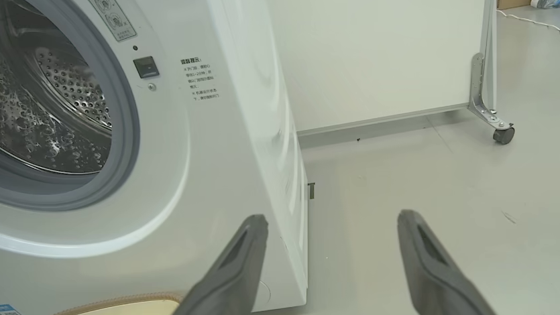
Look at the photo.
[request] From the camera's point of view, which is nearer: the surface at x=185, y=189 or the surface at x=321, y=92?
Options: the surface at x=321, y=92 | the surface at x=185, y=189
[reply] the surface at x=185, y=189
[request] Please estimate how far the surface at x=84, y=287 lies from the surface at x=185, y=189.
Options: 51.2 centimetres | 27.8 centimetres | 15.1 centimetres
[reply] 27.8 centimetres
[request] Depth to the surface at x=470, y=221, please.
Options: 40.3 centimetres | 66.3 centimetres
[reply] 66.3 centimetres
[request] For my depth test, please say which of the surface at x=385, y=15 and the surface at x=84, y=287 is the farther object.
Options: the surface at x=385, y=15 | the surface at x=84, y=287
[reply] the surface at x=385, y=15
